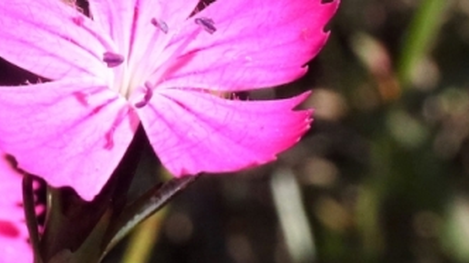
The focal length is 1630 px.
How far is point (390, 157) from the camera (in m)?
0.193
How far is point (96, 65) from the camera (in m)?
0.122
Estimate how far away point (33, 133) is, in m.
0.110
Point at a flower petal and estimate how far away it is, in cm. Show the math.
Location: (219, 130)
Endpoints: (146, 132), (308, 126)
Span in the image = sqrt((308 - 146)**2 + (132 - 126)**2) = 162 px
Physical span ~ 1.1 cm
Depth = focal length * physical span / span in the image = 1630 * 1.1 / 162 = 11.1 cm
